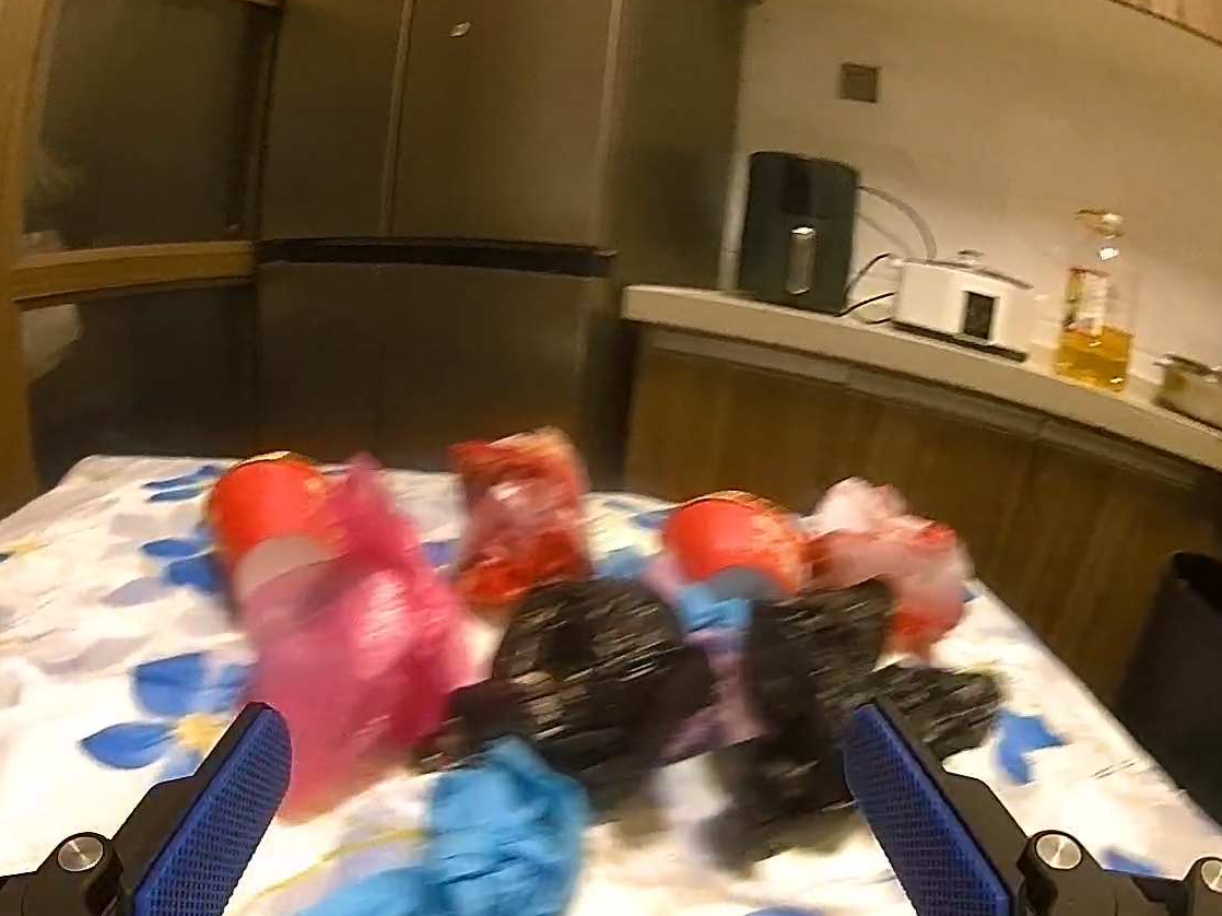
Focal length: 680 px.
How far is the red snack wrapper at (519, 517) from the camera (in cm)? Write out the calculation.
Real size ≈ 5.9 cm
Edge pixels: (467, 521), (583, 514)
Size in pixels = √((583 - 467)² + (521 - 514)²) = 116 px
Distance from the camera = focal length × real size / size in pixels = 680 × 5.9 / 116 = 34.6 cm
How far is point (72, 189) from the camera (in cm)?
80.5
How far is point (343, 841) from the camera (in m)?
0.19
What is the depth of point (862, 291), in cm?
121.0
